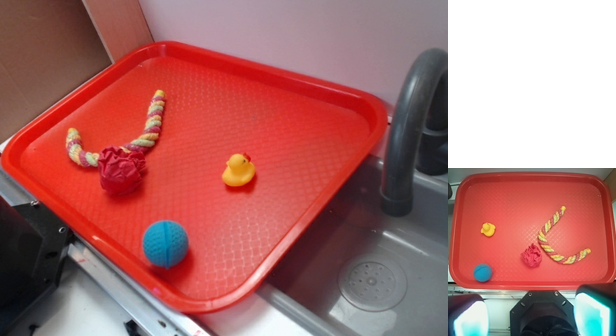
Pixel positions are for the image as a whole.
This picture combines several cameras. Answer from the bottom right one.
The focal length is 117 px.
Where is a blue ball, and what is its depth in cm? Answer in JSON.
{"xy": [482, 272], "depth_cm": 24.7}
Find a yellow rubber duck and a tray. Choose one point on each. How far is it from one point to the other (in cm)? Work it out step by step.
Yellow rubber duck: pixel (487, 229), depth ~ 27.3 cm
Tray: pixel (530, 182), depth ~ 30.2 cm
Gap in the image plane ~ 16.6 cm
Depth gap = 30.2 - 27.3 = 2.9 cm
Total distance = sqrt(gap in the image plane**2 + depth gap**2) = sqrt(16.6**2 + 2.9**2) = 16.9 cm
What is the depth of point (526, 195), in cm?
29.9
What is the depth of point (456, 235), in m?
0.281
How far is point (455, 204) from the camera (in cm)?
28.5
